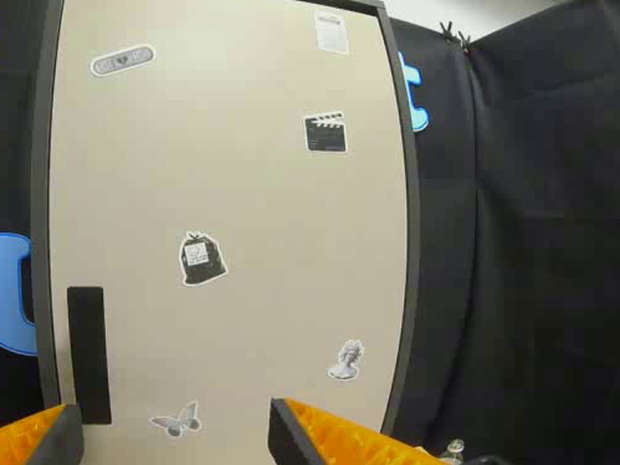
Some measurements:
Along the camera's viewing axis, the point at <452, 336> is 118 centimetres out.
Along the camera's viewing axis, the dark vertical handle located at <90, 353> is 29 centimetres out.
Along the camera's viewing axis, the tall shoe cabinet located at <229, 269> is 35 centimetres out.
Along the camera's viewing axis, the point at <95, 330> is 30 centimetres out.
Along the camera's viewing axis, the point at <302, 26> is 39 centimetres out.
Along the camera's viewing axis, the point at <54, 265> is 28 centimetres out.
